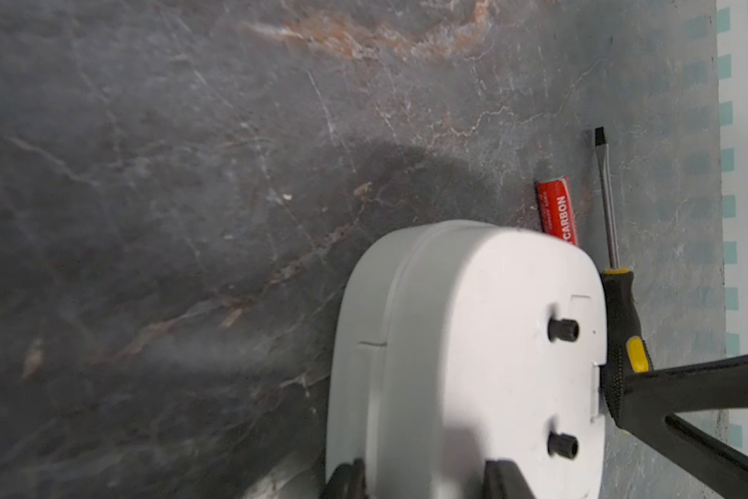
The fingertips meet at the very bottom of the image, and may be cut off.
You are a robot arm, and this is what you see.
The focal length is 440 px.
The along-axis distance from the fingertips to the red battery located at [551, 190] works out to 116 mm.
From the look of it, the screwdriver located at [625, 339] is 231 mm from the camera.
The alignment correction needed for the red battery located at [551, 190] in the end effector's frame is 58 mm to the right and 23 mm up.
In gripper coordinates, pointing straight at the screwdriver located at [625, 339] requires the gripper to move down.
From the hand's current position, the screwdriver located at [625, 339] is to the right.
